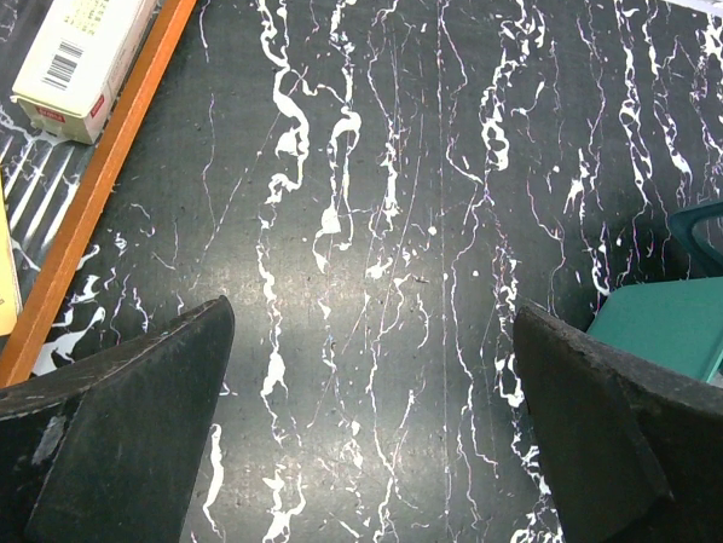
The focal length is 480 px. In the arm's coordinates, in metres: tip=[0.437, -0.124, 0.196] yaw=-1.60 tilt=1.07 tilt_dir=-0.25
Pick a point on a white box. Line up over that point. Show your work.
White box: pixel (71, 76)
Where the gripper would land: (275, 322)
Error right in the image ~ -0.118 m
Error up in the image ~ 0.120 m
Image right, in the arm's axes = (cos(yaw), sin(yaw)) = (cos(-1.60), sin(-1.60)) = (-0.029, -1.000)
Image up, in the arm's axes = (-sin(yaw), cos(yaw)) = (1.000, -0.029)
Move = error right * image right + error up * image up = -0.118 * (-0.029, -1.000) + 0.120 * (1.000, -0.029) = (0.123, 0.115) m
Target = tip + move = (0.437, -0.124) + (0.123, 0.115) = (0.560, -0.009) m
Distance to move = sqrt(0.123**2 + 0.115**2) = 0.168 m
Lined up already (within 0.02 m)? 0.168 >= 0.02, so no
